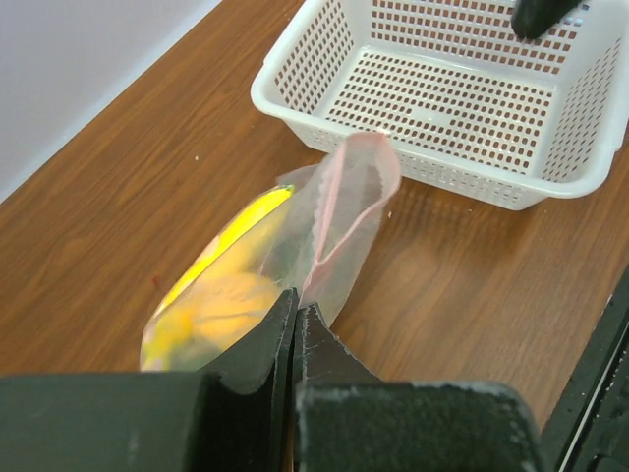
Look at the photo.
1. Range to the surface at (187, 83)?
58.9 centimeters
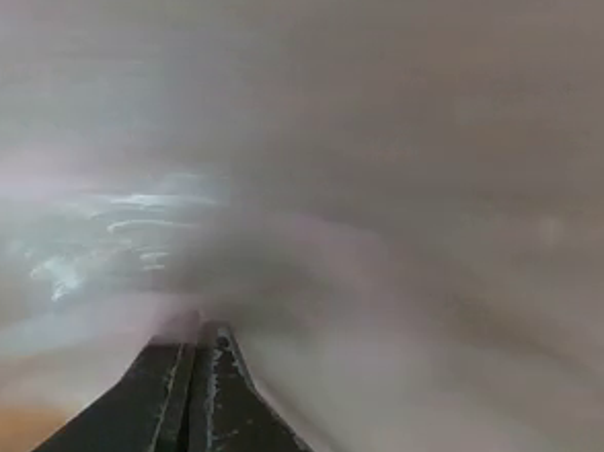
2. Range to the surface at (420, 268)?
13.7 centimeters
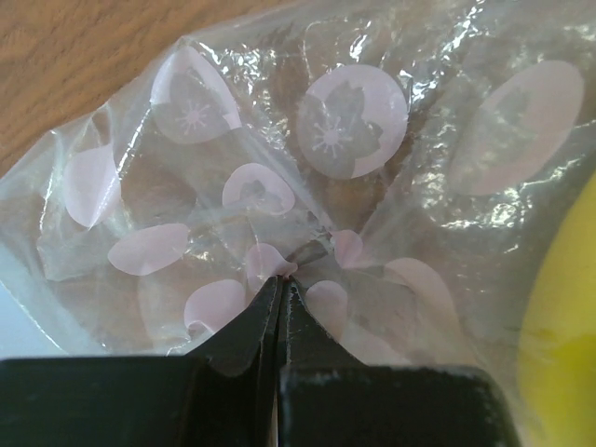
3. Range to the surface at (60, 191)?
14.9 centimeters
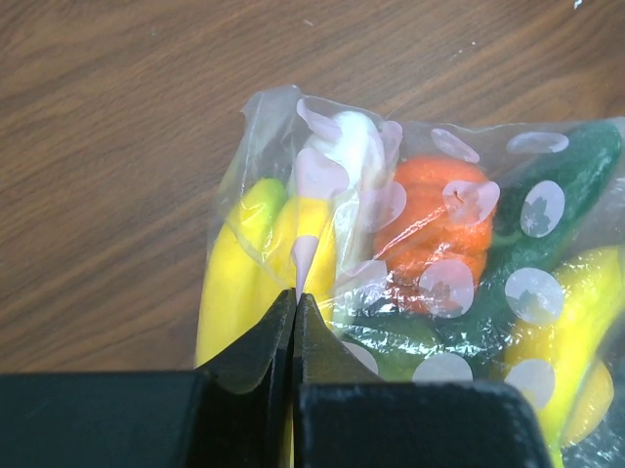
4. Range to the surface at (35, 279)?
23.3 centimeters
